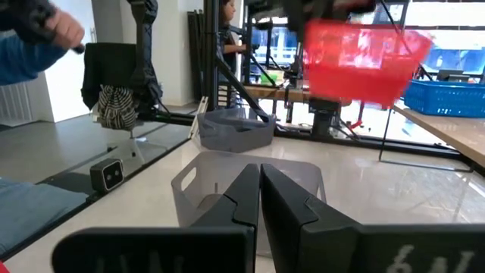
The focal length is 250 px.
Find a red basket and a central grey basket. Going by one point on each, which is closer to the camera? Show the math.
Red basket: pixel (351, 57), depth: about 28.6 cm
Central grey basket: pixel (235, 133), depth: about 62.4 cm
Comparison: 28.6 < 62.4
Closer to the camera: red basket
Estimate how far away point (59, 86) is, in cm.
291.0
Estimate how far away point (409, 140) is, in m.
0.73
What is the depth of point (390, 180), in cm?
52.8
